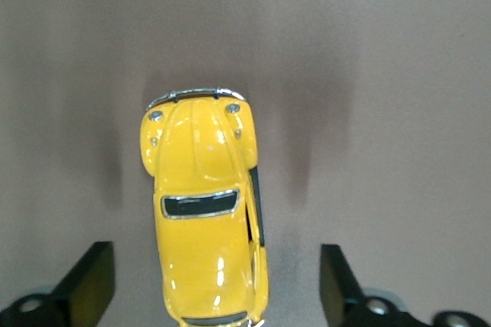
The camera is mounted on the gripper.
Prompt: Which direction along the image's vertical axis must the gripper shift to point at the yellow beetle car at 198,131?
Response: In the camera picture, the jaws need to travel toward the yellow beetle car at 198,131 by going up.

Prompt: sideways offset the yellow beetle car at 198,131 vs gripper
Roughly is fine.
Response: The sideways correction needed to align the end effector with the yellow beetle car at 198,131 is 8 millimetres left.

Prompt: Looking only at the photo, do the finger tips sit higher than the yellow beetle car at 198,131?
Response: No.

